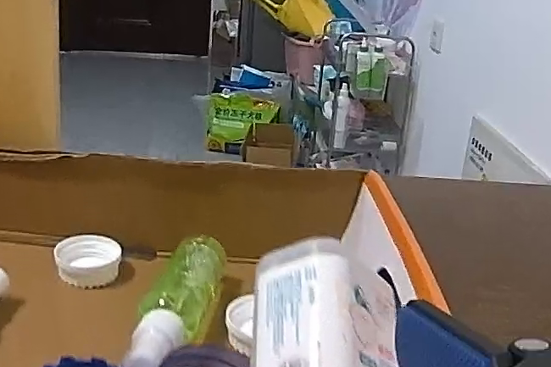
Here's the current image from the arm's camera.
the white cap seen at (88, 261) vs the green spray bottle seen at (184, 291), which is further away the white cap
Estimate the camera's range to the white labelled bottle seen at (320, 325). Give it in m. 0.211 m
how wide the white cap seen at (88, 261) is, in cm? 4.1 cm
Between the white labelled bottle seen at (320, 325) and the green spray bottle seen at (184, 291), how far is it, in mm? 118 mm
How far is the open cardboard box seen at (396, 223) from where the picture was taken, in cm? 31.5 cm
